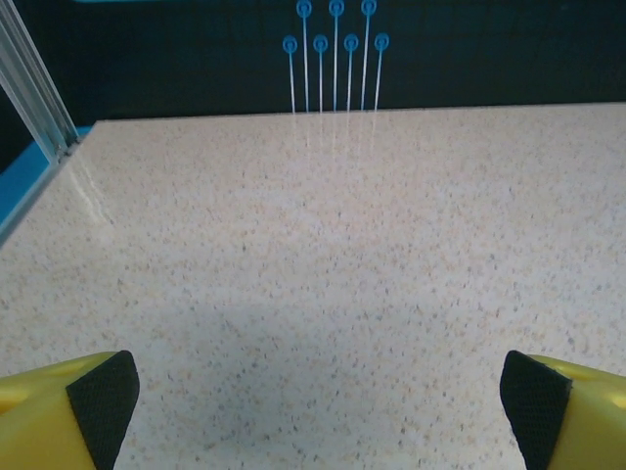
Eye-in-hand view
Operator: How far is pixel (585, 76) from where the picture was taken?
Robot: 19 inches
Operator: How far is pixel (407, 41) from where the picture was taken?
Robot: 18 inches
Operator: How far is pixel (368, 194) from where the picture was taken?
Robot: 15 inches
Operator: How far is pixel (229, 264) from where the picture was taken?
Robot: 13 inches
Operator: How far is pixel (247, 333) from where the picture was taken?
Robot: 11 inches
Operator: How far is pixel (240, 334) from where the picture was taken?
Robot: 11 inches
